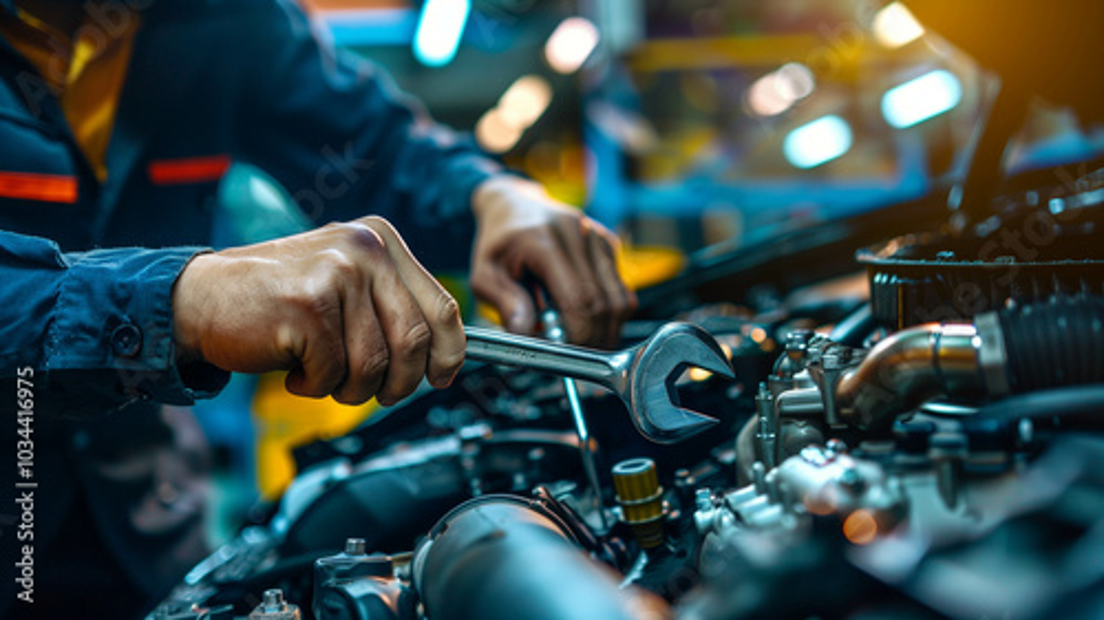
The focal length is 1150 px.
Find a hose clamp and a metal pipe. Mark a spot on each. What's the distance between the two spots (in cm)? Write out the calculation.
Hose clamp: pixel (992, 354), depth: about 69.8 cm
Metal pipe: pixel (910, 373), depth: about 73.3 cm
Gap in the image plane: about 4.1 cm
Depth gap = 73.3 - 69.8 = 3.5 cm
Total distance = sqrt(gap in the image plane^2 + depth gap^2) = sqrt(4.1^2 + 3.5^2) = 5.4 cm
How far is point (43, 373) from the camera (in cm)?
88.8
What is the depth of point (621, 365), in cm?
91.3
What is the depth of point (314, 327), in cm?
84.1
